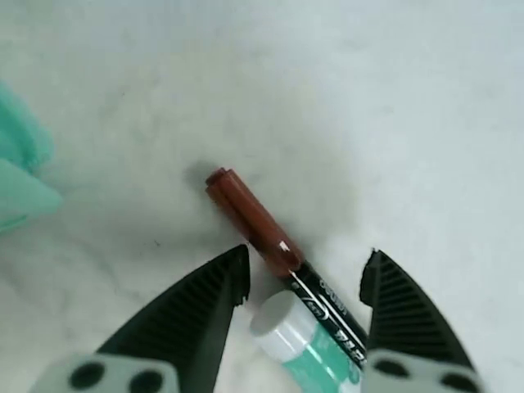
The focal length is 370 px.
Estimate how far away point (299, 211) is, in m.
0.15
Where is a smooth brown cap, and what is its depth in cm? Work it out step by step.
Location: (226, 190)
Opposite edges: (213, 173), (293, 269)
Apparent span = √((293 − 213)² + (269 − 173)²) = 125 px
Real span ≈ 4.8 cm
Depth = focal length × real span ÷ apparent span = 370 × 4.8 ÷ 125 = 14.2 cm
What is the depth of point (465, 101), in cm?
16.9
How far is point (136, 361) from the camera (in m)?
0.08
